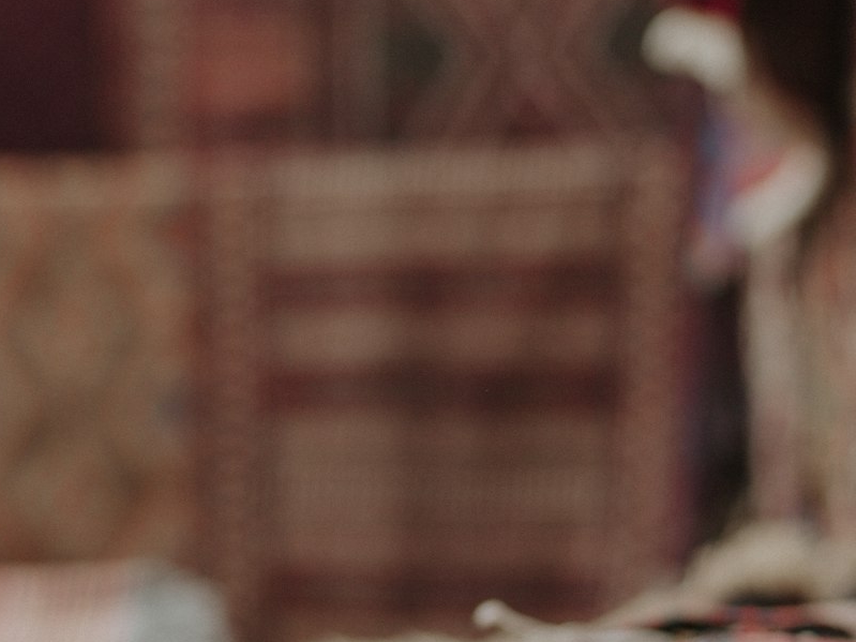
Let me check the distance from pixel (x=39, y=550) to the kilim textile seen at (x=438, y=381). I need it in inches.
about 33.3 in
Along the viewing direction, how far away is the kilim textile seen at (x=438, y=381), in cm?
about 408.3 cm
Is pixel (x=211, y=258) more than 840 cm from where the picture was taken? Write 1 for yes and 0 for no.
0
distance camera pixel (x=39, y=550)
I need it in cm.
about 416.4 cm
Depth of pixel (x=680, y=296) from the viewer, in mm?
about 3979 mm
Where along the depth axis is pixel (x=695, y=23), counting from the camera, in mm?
about 3029 mm
